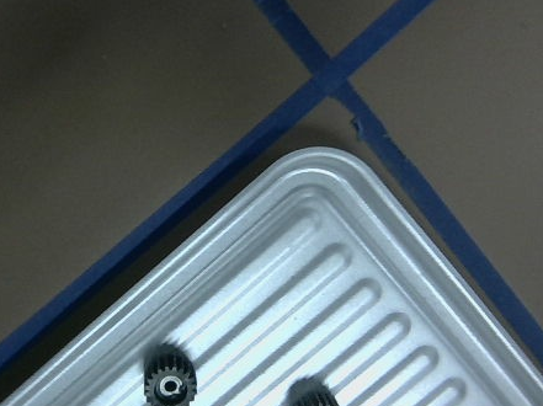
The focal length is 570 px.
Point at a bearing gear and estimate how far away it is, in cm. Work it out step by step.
Pixel: (169, 373)
Edge pixels: (144, 378), (195, 378)
Size in the image = 195 - 144 = 51 px
True size ≈ 2.1 cm
Depth = focal length · true size / size in the image = 570 · 2.1 / 51 = 23.5 cm
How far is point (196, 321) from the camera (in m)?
0.24
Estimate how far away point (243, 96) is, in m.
0.23
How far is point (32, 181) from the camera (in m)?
0.23
